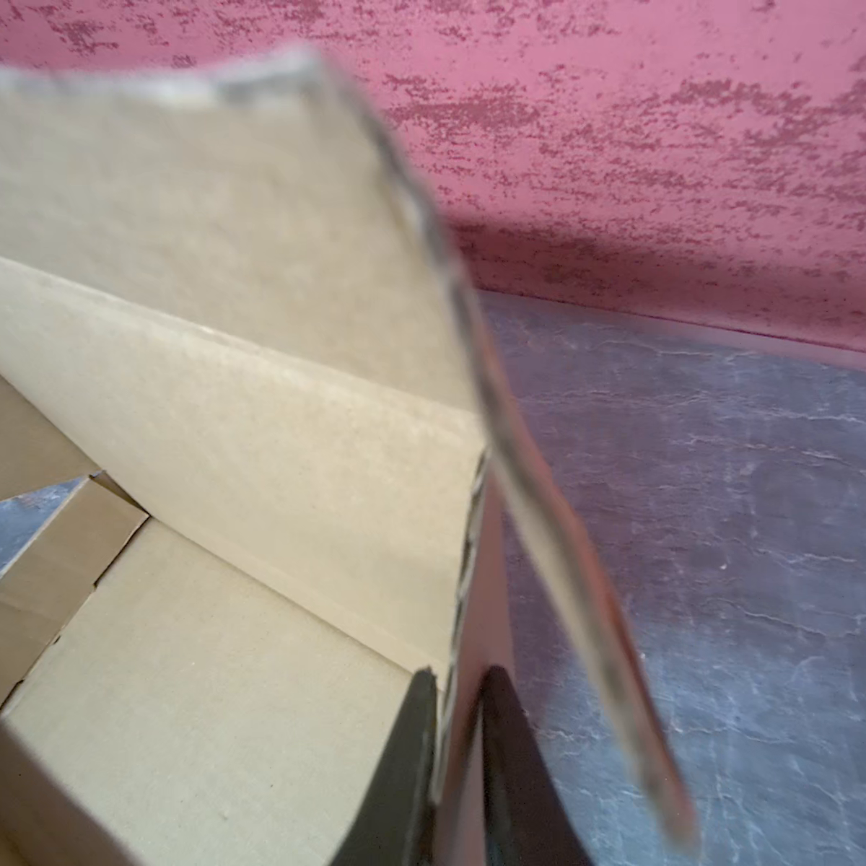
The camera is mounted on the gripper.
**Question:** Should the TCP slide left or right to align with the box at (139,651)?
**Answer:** left

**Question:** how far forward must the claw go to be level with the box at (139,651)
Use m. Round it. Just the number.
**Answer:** 0.13

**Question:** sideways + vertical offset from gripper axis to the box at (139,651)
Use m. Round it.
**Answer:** left: 0.18, down: 0.14

